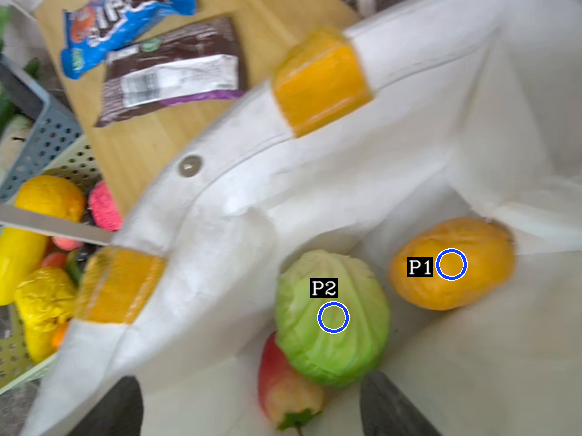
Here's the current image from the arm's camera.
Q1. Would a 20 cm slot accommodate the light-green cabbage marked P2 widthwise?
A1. yes

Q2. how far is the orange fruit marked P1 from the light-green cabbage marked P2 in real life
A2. I get 9.3 cm.

